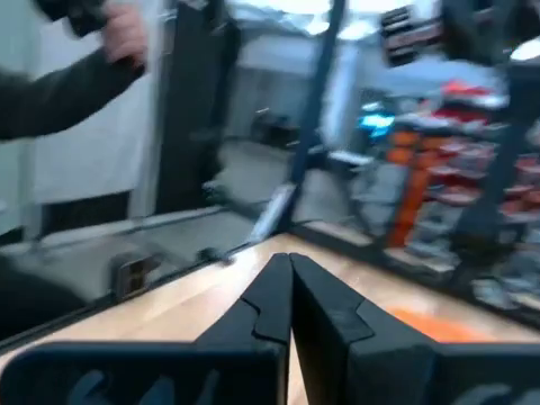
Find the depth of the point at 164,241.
Looks like 264.4cm.
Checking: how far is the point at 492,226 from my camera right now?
The point at 492,226 sits about 61.5cm away.
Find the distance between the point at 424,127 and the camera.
246.3cm.
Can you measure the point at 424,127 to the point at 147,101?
Just about 189.4cm.
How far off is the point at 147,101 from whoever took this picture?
Looks like 251.1cm.
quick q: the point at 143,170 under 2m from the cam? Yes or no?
no
